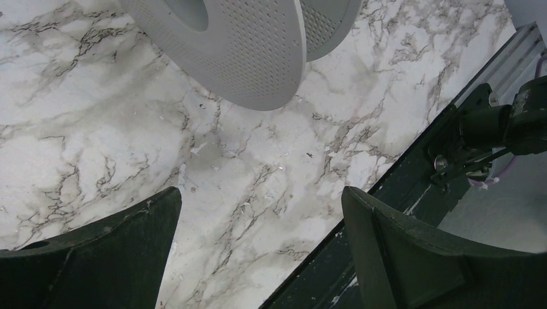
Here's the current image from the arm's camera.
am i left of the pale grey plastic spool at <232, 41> nope
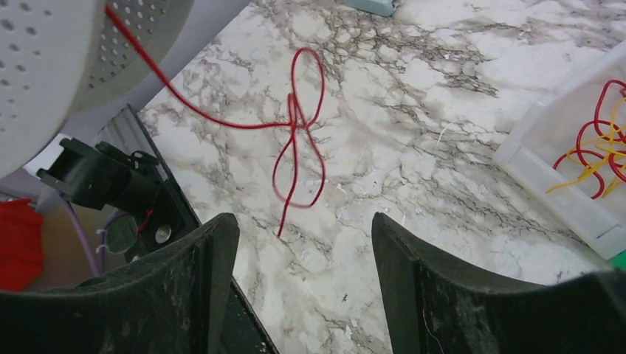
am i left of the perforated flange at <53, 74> nope
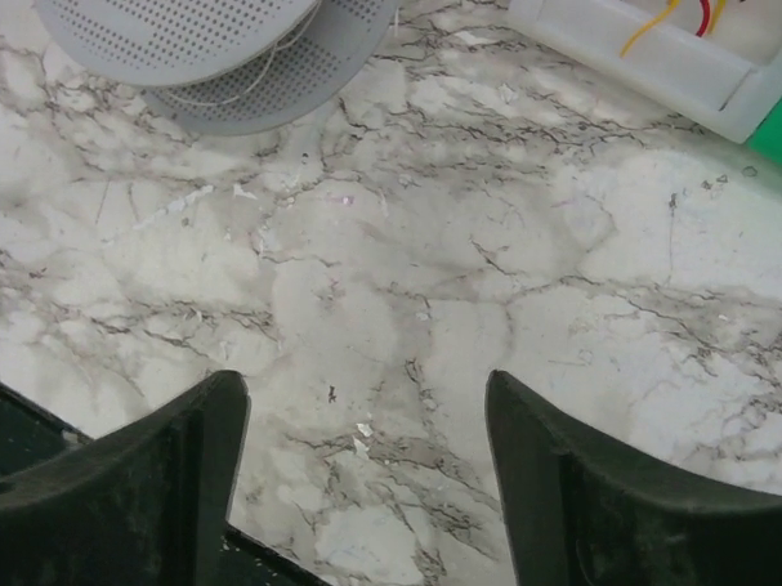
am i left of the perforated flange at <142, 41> nope
